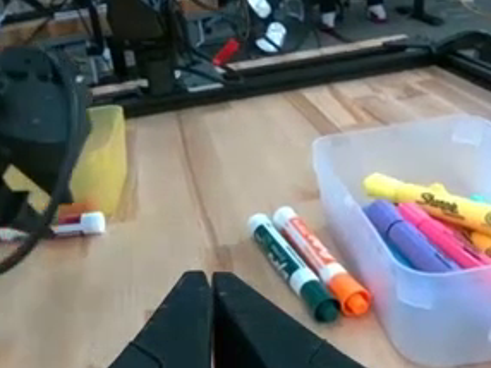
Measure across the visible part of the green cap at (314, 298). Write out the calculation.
Actual size ≈ 2.7 cm
Edges: (303, 286), (335, 319)
Size in the image = √((335 − 303)² + (319 − 286)²) = 46 px
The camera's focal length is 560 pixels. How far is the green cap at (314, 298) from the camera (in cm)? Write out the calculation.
Depth = focal length × actual size ÷ size in the image = 560 × 2.7 ÷ 46 = 32.9 cm
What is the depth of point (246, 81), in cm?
76.4
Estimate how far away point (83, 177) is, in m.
0.480
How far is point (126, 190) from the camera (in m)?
0.553
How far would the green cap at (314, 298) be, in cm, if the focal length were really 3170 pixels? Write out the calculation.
Depth = focal length × actual size ÷ size in the image = 3170 × 2.7 ÷ 46 = 186.1 cm
